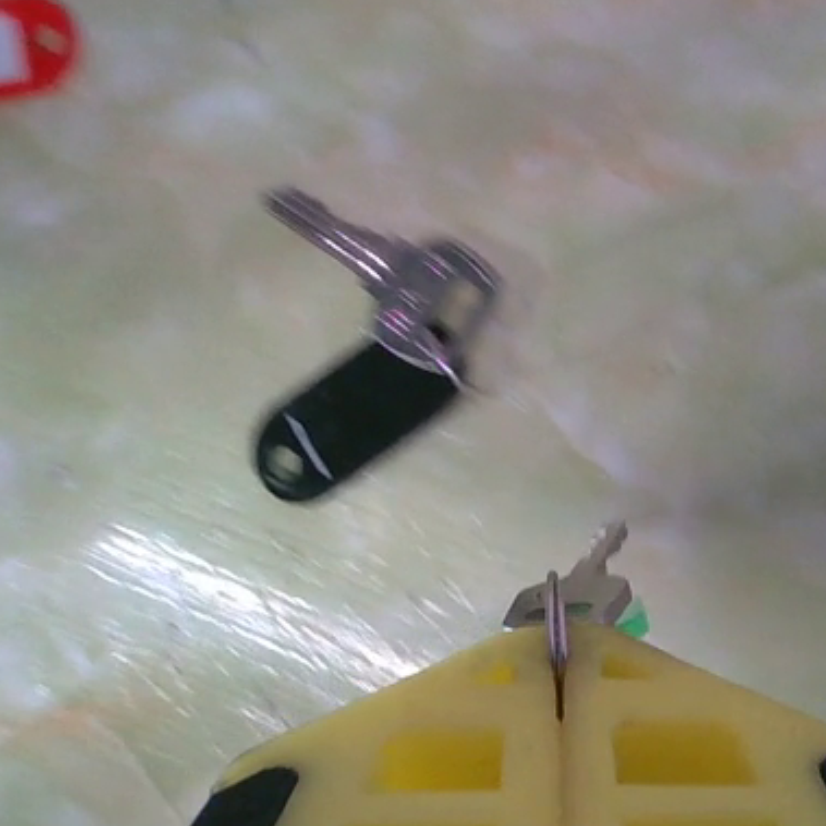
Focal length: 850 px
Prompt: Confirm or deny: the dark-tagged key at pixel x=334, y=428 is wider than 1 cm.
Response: Yep.

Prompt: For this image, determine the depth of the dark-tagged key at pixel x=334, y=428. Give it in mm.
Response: About 172 mm from the camera.

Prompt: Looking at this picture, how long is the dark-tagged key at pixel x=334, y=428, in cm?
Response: I make the dark-tagged key at pixel x=334, y=428 about 4.1 cm.

